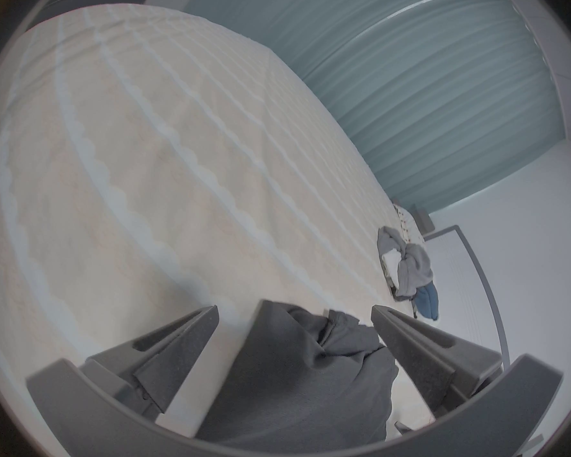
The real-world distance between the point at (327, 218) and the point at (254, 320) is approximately 203mm.
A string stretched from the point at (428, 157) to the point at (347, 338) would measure 1633mm.
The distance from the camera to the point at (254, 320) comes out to 126mm.
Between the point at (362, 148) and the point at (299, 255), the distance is 1415mm.
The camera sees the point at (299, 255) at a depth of 196mm.
